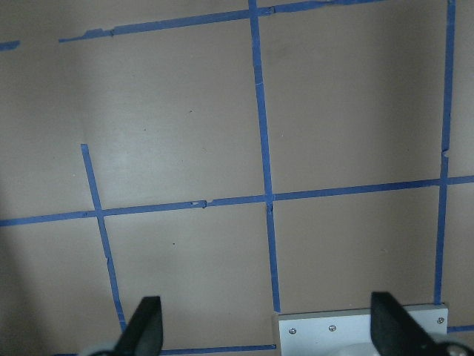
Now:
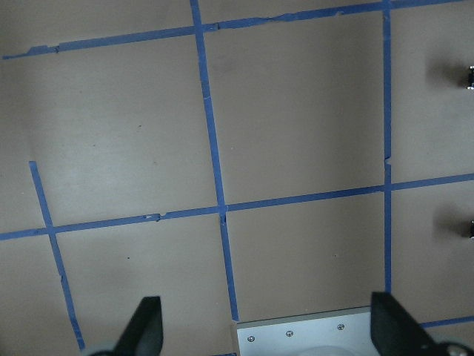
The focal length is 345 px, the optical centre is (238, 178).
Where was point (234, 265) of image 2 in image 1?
[278, 256]
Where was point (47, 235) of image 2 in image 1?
[95, 218]
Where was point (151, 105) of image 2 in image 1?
[202, 90]
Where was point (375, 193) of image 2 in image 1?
[430, 187]
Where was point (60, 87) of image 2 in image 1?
[114, 70]
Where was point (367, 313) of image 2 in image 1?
[415, 311]
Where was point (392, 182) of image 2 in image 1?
[449, 176]
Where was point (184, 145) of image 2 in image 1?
[233, 132]
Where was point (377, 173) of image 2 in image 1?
[433, 166]
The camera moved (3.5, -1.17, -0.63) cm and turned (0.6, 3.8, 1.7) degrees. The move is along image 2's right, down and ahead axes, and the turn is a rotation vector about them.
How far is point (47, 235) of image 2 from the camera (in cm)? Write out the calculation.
In image 1: (95, 218)
Lens distortion: small
Corrected for the turn = (95, 218) rotated by (-0.6, -3.8, -1.7) degrees = (69, 228)
Parallax in x = 69 - 47 = 22 px
Pixels from centre = 69 - 238 = -169 px
Depth = (focal length × move right - pixels from centre × move ahead) / parallax = (345 × 3.5 - (-169) × (-0.63)) / 22 = (1207.5 - 106.47) / 22 = 1101.03 / 22 = 50.0 cm
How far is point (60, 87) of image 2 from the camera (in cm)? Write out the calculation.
In image 1: (114, 70)
Lens distortion: small
Corrected for the turn = (114, 70) rotated by (-0.6, -3.8, -1.7) degrees = (85, 75)
Parallax in x = 85 - 60 = 25 px
Pixels from centre = 85 - 238 = -153 px
Depth = (focal length × move right - pixels from centre × move ahead) / parallax = (345 × 3.5 - (-153) × (-0.63)) / 25 = (1207.5 - 96.39) / 25 = 1111.11 / 25 = 44.4 cm
